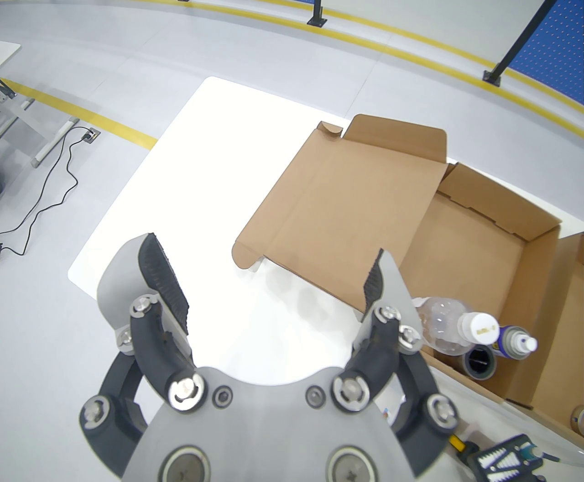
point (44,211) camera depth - 1.41 meters.
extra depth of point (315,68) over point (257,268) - 1.20 meters.
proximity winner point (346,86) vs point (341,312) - Point (341,312).
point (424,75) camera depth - 1.53 meters.
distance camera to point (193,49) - 1.74 meters.
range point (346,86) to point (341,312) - 1.77 meters.
